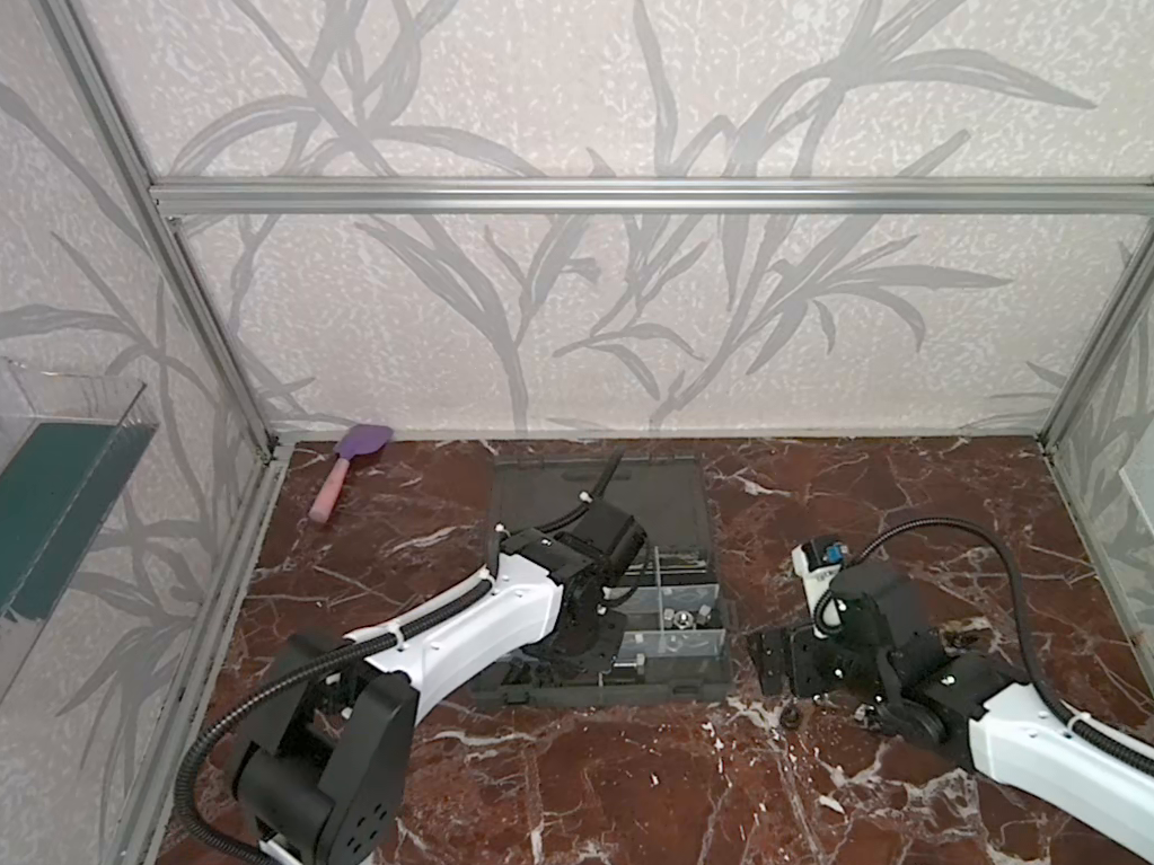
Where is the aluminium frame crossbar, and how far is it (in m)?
(1094, 197), 0.965 m
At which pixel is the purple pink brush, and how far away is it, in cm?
(364, 437), 125.5 cm
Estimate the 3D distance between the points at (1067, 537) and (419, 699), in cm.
97.9
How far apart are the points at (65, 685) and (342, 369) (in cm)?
53.5
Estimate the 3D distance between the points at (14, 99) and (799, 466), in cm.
98.9
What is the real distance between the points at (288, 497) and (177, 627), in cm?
22.3
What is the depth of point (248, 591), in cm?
107.7
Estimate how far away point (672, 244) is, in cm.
104.6
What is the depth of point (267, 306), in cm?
110.0
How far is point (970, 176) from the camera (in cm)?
97.8
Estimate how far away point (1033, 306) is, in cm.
112.1
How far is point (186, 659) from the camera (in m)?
1.058
